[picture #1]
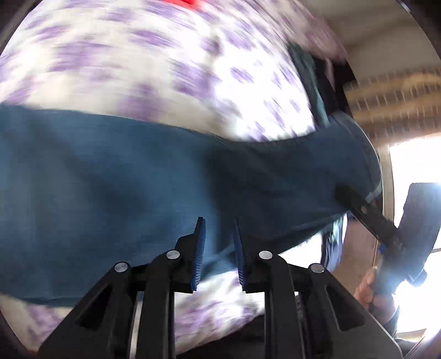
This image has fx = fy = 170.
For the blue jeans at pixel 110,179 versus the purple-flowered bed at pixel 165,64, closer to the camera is the blue jeans.
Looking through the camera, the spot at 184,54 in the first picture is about 16.8 cm away.
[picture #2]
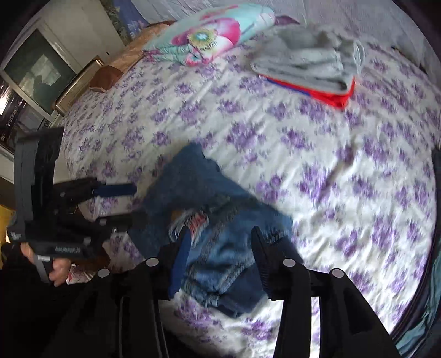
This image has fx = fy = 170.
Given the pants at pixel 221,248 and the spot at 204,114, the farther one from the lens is the spot at 204,114.
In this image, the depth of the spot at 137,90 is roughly 46.5 cm.
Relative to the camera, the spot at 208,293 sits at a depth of 16.4 cm.
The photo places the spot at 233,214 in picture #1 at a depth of 17.3 cm.
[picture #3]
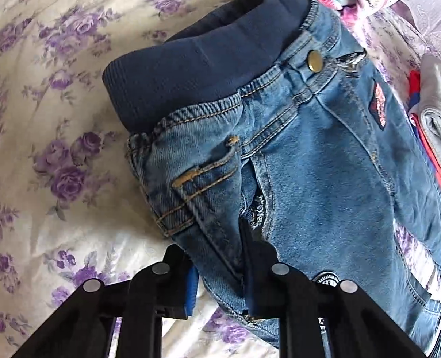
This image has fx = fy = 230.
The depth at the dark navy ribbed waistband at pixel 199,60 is 10.1 cm.
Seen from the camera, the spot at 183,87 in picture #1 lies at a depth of 16.6 cm.
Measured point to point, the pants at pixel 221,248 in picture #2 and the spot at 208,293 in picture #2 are 5.8 cm apart.
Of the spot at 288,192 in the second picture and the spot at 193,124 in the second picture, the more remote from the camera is the spot at 193,124 in the second picture.
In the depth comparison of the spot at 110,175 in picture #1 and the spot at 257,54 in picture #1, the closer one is the spot at 110,175 in picture #1.
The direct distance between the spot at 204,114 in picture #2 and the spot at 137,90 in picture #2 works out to 33.0 cm.
